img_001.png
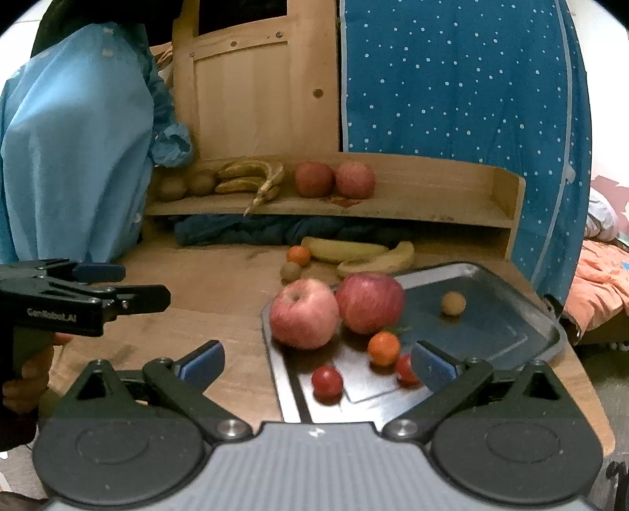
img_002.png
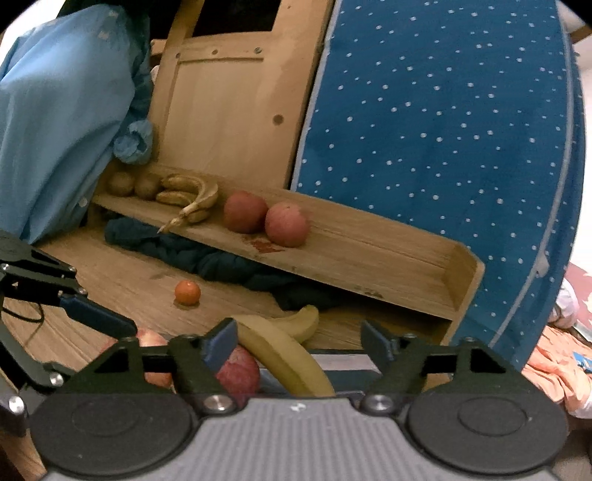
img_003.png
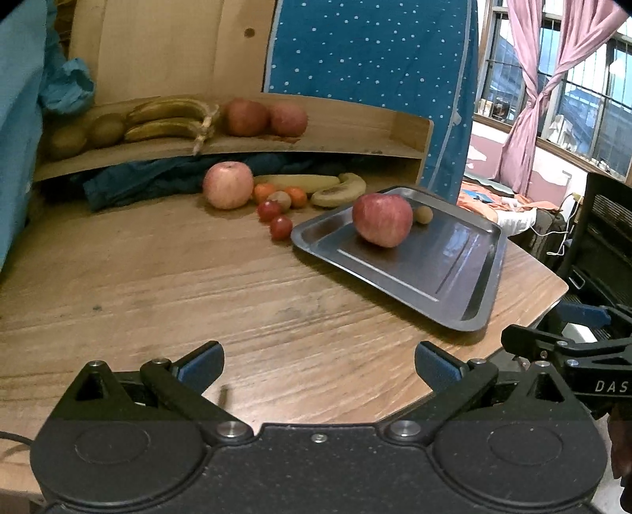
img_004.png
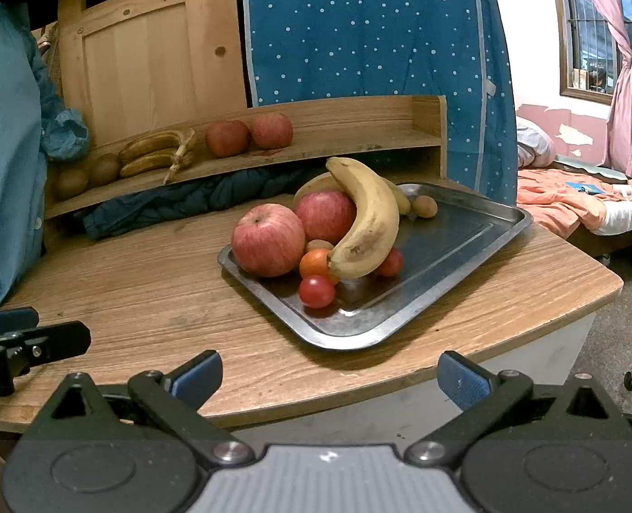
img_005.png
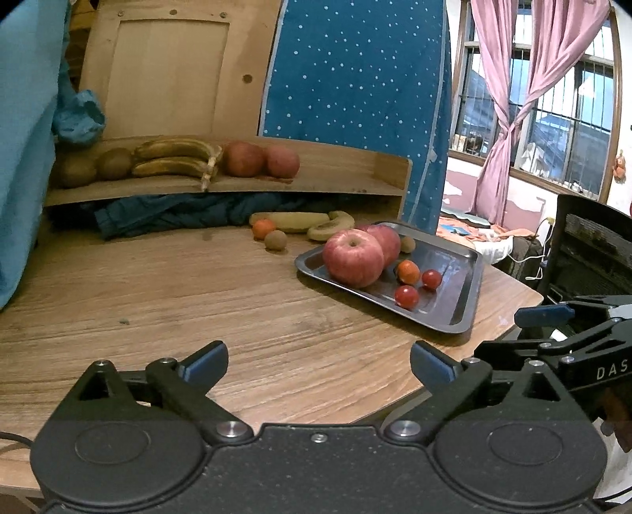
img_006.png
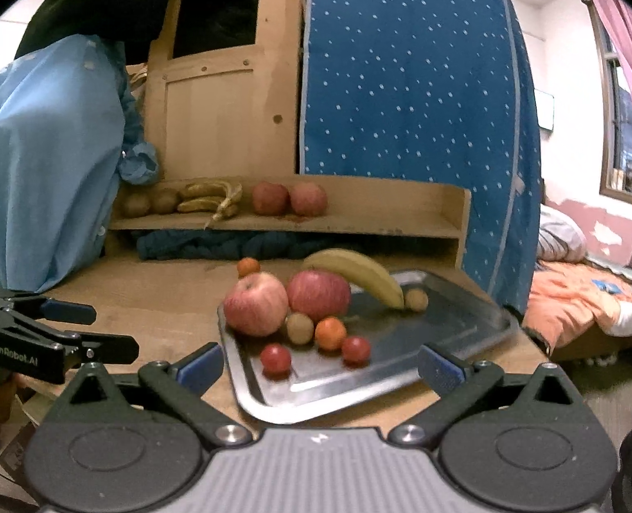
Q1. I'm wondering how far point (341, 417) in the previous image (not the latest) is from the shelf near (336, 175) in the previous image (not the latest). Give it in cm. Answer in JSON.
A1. {"estimate_cm": 52.2}

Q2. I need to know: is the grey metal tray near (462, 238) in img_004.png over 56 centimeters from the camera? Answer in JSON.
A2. {"estimate": false}

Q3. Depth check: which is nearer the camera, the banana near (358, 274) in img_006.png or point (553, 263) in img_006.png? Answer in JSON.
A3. {"estimate": "banana near (358, 274) in img_006.png"}

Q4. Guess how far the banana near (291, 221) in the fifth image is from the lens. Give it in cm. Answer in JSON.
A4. {"estimate_cm": 43.3}

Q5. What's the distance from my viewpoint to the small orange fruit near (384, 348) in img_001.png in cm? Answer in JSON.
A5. {"estimate_cm": 23.7}

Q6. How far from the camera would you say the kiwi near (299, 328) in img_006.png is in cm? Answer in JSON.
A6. {"estimate_cm": 27.6}

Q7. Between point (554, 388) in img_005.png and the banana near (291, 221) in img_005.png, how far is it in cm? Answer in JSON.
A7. {"estimate_cm": 40.1}

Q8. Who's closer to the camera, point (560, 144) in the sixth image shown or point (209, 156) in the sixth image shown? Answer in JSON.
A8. {"estimate": "point (209, 156) in the sixth image shown"}

